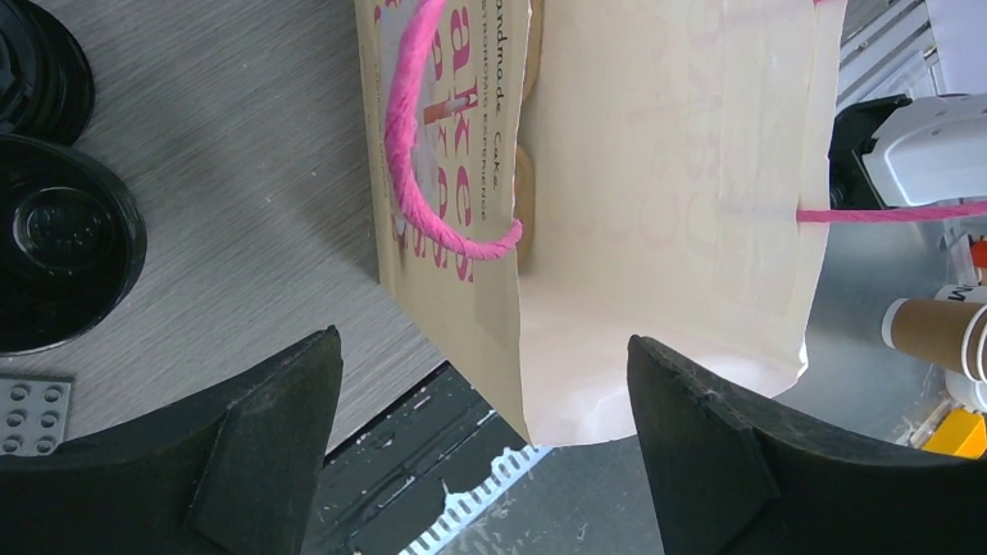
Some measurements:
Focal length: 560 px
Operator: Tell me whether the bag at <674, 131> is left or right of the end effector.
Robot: To bring the tool in line with the bag, nudge it right.
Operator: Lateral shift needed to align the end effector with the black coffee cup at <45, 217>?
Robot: Centering the tool tip on the black coffee cup at <45, 217> calls for a sideways translation of 0.237 m to the left.
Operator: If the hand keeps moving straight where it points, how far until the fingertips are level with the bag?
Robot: For the fingertips to be even with the bag, the arm must advance 0.133 m.
